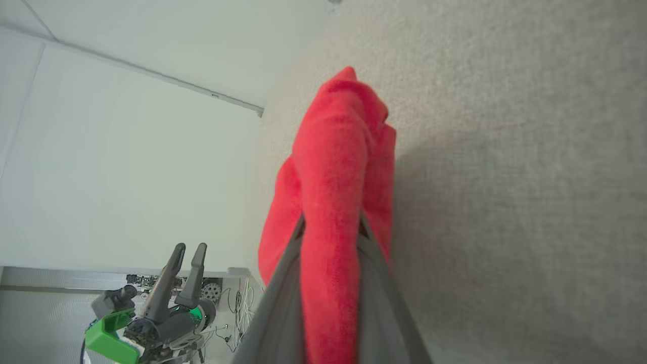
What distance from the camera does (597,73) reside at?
7.3 cm

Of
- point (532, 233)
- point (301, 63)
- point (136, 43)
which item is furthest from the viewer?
point (136, 43)

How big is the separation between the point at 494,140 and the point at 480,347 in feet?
0.27

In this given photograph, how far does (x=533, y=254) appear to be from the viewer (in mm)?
83

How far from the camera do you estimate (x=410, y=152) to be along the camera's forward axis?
136 millimetres

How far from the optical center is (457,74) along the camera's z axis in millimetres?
116

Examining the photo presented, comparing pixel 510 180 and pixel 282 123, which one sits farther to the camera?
pixel 282 123

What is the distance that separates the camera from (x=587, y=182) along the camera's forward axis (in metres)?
0.07

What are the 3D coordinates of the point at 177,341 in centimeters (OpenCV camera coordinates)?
(-15.7, 17.4, 26.1)

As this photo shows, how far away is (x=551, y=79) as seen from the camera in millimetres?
83

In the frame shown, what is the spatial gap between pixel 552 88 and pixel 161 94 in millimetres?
1252

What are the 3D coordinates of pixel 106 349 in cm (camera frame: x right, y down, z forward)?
(-21.4, 16.8, 23.3)

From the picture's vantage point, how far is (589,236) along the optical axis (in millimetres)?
71

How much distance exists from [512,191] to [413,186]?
46 mm

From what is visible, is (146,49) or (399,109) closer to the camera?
(399,109)

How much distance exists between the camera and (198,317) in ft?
0.95

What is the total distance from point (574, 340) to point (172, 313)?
32.3 cm

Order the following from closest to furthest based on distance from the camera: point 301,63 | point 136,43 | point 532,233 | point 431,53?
1. point 532,233
2. point 431,53
3. point 301,63
4. point 136,43

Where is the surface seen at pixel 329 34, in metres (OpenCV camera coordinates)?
(0.007, -0.157, 0.265)

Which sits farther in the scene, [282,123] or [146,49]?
[146,49]

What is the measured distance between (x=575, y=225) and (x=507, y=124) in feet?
0.14

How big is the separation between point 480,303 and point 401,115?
0.10 metres

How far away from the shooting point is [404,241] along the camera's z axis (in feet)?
0.44
